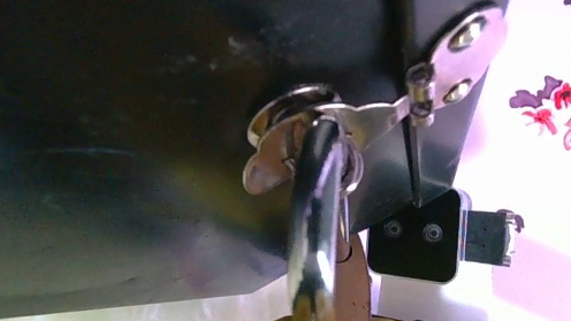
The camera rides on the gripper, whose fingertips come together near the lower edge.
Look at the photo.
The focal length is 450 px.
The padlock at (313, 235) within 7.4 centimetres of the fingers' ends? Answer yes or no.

Yes.

